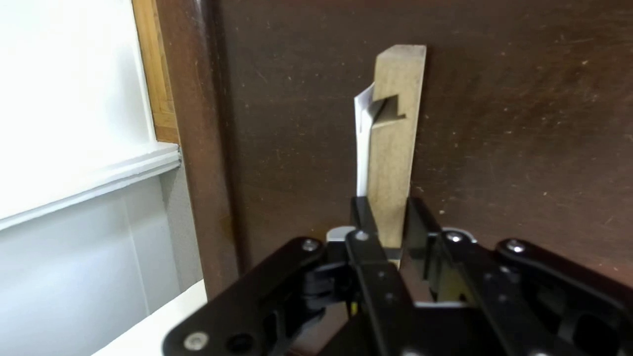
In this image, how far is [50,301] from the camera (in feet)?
4.265

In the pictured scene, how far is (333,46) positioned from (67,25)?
50.04 inches

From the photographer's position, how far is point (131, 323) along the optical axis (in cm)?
161.9

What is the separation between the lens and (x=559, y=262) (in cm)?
11.2

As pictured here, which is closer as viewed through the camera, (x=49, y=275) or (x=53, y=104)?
(x=53, y=104)

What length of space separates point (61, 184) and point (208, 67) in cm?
114.5

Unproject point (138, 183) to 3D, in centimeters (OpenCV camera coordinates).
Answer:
(-75.2, 1.5, 151.5)

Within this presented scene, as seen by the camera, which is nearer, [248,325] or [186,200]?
[248,325]

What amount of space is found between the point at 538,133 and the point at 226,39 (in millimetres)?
231

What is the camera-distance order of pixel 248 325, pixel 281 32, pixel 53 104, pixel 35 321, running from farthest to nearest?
pixel 35 321
pixel 53 104
pixel 281 32
pixel 248 325

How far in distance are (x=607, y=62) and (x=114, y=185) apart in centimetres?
141.8

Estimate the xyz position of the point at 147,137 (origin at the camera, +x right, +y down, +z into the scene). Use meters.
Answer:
(-0.699, -0.171, 1.480)

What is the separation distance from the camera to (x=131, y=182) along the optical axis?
1.352 meters

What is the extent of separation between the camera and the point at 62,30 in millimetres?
1136

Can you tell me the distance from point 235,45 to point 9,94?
1130mm

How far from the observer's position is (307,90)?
266 millimetres

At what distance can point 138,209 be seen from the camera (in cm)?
153.8

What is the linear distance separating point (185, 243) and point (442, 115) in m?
1.637

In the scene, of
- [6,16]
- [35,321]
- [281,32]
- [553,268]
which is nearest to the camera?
[553,268]

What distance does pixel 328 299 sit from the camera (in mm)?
123

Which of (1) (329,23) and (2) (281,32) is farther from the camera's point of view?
(2) (281,32)

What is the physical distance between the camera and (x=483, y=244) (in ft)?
0.770

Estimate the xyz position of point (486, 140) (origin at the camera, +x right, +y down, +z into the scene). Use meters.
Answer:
(0.099, -0.023, 0.214)
